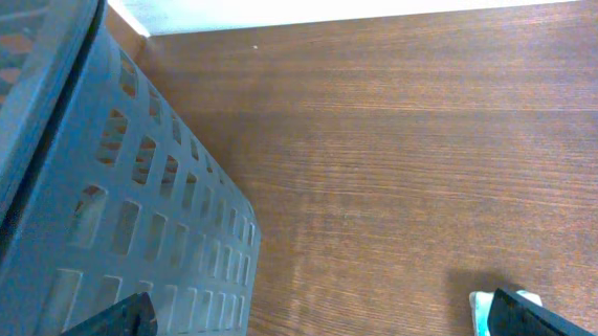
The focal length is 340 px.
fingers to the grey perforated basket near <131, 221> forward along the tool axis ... 7 cm.
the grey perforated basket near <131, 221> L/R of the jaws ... Left.
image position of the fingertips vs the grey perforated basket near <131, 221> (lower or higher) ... Lower.
